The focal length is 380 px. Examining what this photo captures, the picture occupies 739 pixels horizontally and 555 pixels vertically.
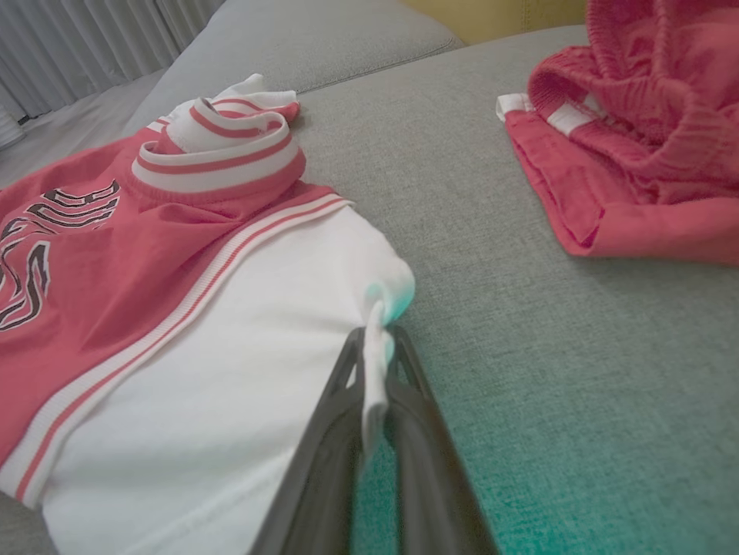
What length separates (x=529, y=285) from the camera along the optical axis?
13.8cm

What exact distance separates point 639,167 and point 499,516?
13.1cm

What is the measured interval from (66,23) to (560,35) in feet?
12.59

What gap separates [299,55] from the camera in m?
0.58

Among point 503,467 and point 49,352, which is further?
point 49,352

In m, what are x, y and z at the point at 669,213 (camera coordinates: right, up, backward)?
(0.101, 0.021, -0.127)

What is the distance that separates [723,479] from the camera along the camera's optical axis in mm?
89

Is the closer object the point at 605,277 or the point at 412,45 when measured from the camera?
the point at 605,277

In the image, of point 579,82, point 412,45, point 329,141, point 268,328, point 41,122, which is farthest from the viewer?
point 41,122

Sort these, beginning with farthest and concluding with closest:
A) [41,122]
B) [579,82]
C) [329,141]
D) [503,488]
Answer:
1. [41,122]
2. [329,141]
3. [579,82]
4. [503,488]

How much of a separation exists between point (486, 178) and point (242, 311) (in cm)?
12.8

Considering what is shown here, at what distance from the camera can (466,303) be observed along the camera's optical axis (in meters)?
0.14

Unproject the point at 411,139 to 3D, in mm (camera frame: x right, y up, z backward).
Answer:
(25, 81, -231)

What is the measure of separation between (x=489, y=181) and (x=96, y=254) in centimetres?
18.4

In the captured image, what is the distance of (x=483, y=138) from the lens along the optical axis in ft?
0.70

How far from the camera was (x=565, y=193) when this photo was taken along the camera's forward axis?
16.0 centimetres

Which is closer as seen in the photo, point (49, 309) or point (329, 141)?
point (49, 309)

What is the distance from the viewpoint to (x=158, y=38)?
3.02 m

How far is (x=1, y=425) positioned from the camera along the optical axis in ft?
0.41

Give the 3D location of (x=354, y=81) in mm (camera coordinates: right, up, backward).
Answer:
(-13, 176, -357)

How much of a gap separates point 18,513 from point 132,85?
11.907 feet

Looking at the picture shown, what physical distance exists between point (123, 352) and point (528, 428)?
0.14m

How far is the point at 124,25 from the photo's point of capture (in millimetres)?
2922
